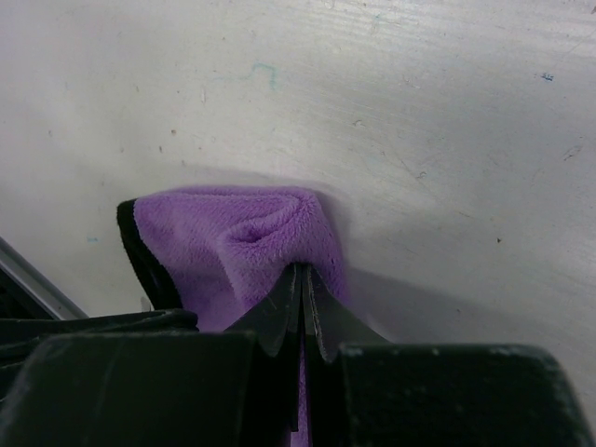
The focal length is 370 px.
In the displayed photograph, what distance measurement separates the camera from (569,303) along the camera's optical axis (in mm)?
106

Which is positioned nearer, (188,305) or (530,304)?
(530,304)

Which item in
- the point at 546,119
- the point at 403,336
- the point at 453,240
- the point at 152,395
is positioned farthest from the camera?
the point at 403,336

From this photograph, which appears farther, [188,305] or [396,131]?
[188,305]

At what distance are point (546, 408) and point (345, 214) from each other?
11.1 centimetres

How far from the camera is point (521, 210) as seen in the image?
4.19 inches

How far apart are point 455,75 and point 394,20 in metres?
0.03

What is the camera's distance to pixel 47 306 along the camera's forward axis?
33.4 centimetres

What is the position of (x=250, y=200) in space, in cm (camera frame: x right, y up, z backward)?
(-2.3, 1.2, -15.1)

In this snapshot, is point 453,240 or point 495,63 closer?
point 495,63

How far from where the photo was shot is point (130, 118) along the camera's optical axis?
195 millimetres

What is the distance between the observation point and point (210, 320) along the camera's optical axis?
18.5cm

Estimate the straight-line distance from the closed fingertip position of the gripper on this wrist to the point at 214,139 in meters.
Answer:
0.07

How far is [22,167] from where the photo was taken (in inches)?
11.40

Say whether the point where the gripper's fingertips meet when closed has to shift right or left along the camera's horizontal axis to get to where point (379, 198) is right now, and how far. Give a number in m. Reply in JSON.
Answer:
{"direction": "right", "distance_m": 0.028}

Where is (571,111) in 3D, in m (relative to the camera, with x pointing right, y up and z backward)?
(0.069, 0.031, -0.094)

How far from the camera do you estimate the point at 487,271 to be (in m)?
0.12

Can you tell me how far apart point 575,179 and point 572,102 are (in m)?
0.02

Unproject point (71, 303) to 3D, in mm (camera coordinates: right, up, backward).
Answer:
(-202, -64, -313)

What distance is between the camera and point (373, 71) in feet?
0.39

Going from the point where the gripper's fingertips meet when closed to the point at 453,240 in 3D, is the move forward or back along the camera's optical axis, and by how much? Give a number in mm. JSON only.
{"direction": "back", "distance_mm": 30}

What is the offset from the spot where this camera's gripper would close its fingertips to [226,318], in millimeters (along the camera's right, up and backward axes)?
(-37, -26, -31)

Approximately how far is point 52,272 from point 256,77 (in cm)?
28.4

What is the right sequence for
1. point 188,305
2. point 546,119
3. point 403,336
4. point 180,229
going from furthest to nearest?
1. point 188,305
2. point 180,229
3. point 403,336
4. point 546,119

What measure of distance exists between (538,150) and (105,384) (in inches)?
4.41

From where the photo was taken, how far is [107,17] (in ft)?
0.60

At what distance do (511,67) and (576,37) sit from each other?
0.047 ft
